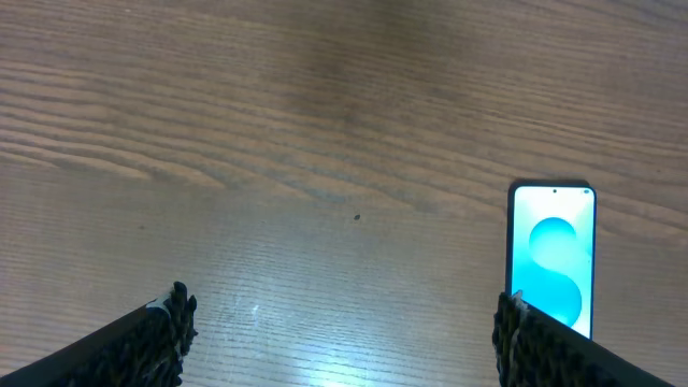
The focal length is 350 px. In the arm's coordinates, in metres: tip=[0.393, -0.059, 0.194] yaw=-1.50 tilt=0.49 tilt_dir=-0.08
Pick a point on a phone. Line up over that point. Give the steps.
Phone: at (553, 204)
Going straight down, the gripper lands at: (326, 239)
Gap right in the image ~ 0.194 m
Gap up in the image ~ 0.032 m
Image right, in the arm's axes = (cos(yaw), sin(yaw)) = (cos(-1.50), sin(-1.50)) = (0.071, -0.997)
Image up, in the arm's axes = (-sin(yaw), cos(yaw)) = (0.997, 0.071)
Move = gap right * image right + gap up * image up = 0.194 * (0.071, -0.997) + 0.032 * (0.997, 0.071) = (0.046, -0.191) m
New position = tip + move = (0.393, -0.059) + (0.046, -0.191) = (0.439, -0.250) m
Distance to move = sqrt(0.046**2 + (-0.191)**2) = 0.196 m
Already lined up (within 0.02 m)? 0.196 >= 0.02, so no
